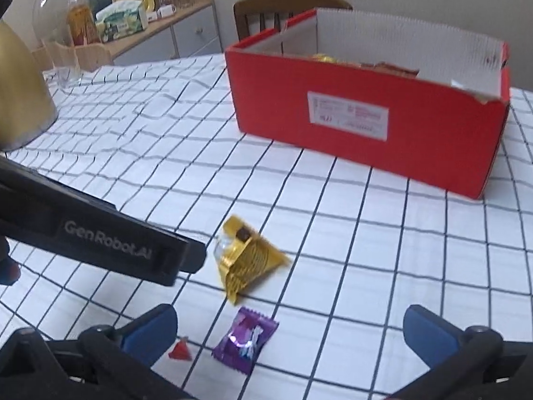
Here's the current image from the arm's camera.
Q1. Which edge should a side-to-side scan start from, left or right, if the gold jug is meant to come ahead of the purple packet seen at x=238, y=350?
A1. left

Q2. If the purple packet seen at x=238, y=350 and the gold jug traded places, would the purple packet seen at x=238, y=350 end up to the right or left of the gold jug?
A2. left

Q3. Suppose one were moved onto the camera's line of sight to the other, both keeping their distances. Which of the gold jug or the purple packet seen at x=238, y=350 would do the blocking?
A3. the purple packet

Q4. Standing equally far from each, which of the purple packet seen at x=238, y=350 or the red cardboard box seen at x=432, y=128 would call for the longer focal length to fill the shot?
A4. the purple packet

